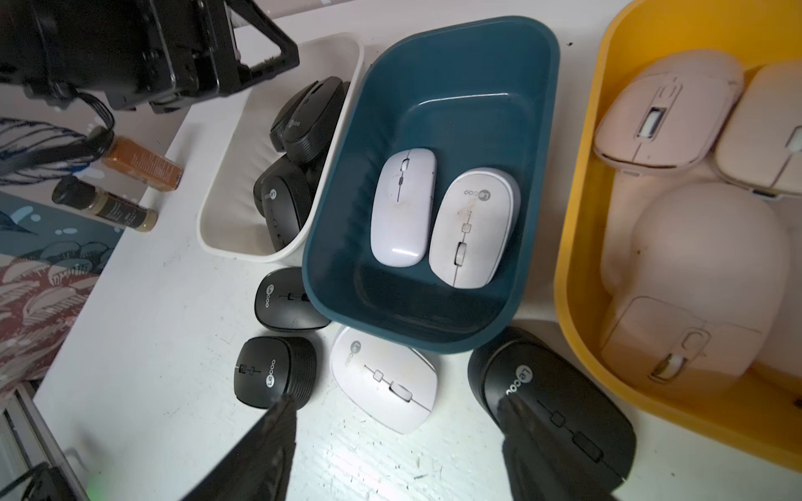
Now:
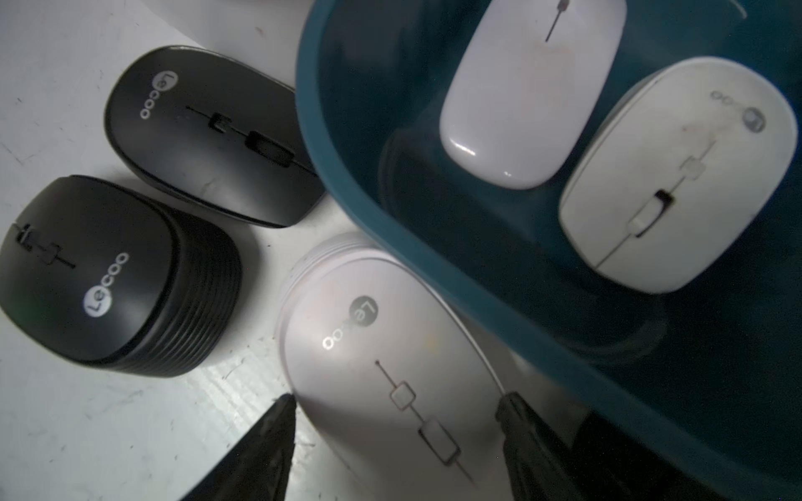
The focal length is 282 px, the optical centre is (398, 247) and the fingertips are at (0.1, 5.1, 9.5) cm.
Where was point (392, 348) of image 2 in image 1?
[368, 357]
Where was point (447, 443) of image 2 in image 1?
[404, 391]
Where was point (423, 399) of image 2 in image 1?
[386, 374]
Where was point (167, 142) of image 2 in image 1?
[276, 312]
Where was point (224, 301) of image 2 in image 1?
[311, 367]
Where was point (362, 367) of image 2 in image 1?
[360, 369]
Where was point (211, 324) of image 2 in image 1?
[308, 379]
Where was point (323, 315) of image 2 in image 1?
[342, 354]
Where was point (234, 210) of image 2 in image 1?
[306, 327]
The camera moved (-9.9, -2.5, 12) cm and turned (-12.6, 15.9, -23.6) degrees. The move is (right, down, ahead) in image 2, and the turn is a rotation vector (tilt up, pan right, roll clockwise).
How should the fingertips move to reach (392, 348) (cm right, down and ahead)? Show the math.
Same point in image 1: (368, 357)
Lens distortion: small
Without the rotation = (368, 357) rotated by (12.6, -15.9, 23.6) degrees = (258, 260)
Shift in x = 258 - 392 = -134 px
Pixels from centre = 258 - 398 = -140 px
Depth = (focal length * move right - pixels from centre * move ahead) / shift = (282 * (-9.9) - (-140) * 12) / (-134) = (-2791.8 - (-1680)) / (-134) = -1111.8 / (-134) = 8.3 cm
Right of the camera ~ -0.2 cm
Down from the camera ~ 2.8 cm
From the fingertips = (right, down, depth) - fingertips = (-0.2, 2.8, 8.3) - (0.1, 5.1, 9.5) = (-0.3, -2.3, -1.2) cm
If I closed now, would that point be between the fingertips? no
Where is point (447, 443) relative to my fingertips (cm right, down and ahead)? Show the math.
Same point in image 1: (404, 391)
Lens distortion: small
Without the rotation = (404, 391) rotated by (12.6, -15.9, 23.6) degrees = (283, 302)
Shift in x = 283 - 447 = -164 px
Pixels from centre = 283 - 398 = -115 px
Depth = (focal length * move right - pixels from centre * move ahead) / shift = (282 * (-9.9) - (-115) * 12) / (-164) = (-2791.8 - (-1380)) / (-164) = -1411.8 / (-164) = 8.6 cm
Right of the camera ~ 1.5 cm
Down from the camera ~ 5.6 cm
From the fingertips = (right, down, depth) - fingertips = (1.5, 5.6, 8.6) - (0.1, 5.1, 9.5) = (1.4, 0.5, -0.9) cm
If I closed now, would that point be between the fingertips? yes
